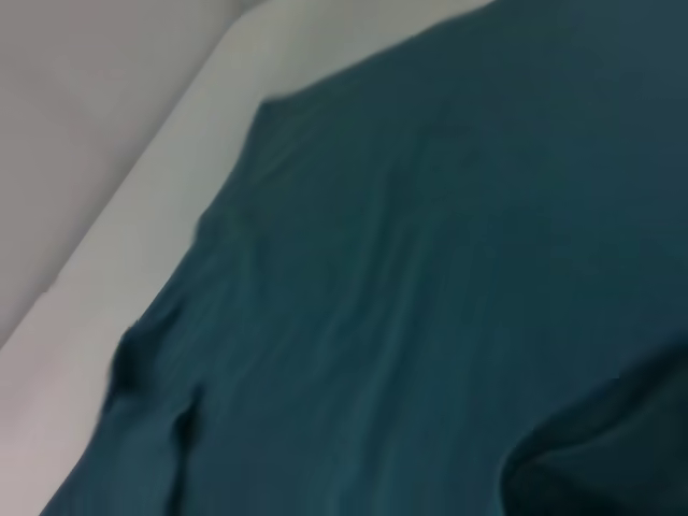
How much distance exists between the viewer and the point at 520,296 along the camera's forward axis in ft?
1.153

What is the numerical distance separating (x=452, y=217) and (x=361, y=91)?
0.839ft

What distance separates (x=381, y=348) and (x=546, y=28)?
0.971ft

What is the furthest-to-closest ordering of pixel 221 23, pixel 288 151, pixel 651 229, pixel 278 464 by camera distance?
pixel 221 23 > pixel 288 151 > pixel 278 464 > pixel 651 229

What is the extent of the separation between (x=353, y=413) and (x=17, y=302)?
2.066ft

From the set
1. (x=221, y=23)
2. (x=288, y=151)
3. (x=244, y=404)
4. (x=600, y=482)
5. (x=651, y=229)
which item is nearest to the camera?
(x=600, y=482)

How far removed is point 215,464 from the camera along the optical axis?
16.29 inches

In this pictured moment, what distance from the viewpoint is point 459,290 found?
0.382 metres

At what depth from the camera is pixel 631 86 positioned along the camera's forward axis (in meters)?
0.407

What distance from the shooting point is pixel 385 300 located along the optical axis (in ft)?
1.367

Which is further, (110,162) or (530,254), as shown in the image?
(110,162)

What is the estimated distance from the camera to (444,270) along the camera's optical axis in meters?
0.402

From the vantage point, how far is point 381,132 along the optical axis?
564 millimetres

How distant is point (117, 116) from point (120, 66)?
2.99 inches

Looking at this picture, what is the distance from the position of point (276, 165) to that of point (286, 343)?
0.822 feet

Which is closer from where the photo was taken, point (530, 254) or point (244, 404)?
point (530, 254)

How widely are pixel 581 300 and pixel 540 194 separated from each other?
0.297 ft

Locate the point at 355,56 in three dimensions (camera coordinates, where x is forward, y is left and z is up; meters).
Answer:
(0.710, -0.006, 0.222)

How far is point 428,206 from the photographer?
454 mm

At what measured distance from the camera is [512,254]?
0.376 metres

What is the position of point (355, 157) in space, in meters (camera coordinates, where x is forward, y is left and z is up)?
(0.562, -0.004, 0.089)

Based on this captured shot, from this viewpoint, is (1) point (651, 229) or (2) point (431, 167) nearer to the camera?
(1) point (651, 229)

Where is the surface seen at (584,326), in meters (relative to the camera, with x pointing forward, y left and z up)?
(0.316, -0.113, -0.032)
